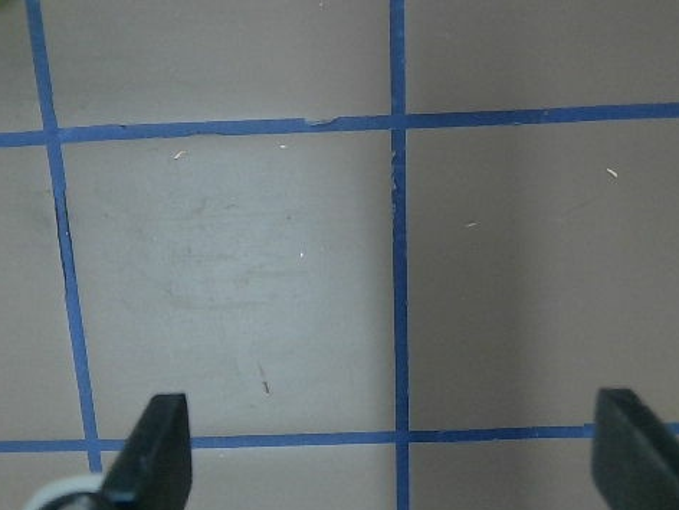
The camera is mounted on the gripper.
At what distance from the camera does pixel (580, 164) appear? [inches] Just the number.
18.0
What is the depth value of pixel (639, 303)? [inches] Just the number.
19.0
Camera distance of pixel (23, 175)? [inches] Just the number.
18.3
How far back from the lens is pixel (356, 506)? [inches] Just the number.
20.8
